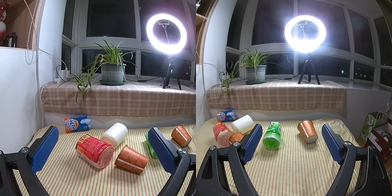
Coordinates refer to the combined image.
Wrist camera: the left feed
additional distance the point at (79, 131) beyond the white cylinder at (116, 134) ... 0.12 m
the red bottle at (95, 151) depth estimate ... 0.26 m
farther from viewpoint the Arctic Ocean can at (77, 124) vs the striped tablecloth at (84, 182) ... The Arctic Ocean can
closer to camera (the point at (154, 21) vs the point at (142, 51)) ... The point at (154, 21)
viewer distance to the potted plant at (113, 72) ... 0.54 m
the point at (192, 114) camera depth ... 0.46 m
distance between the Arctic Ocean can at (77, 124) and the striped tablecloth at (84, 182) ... 0.26 m
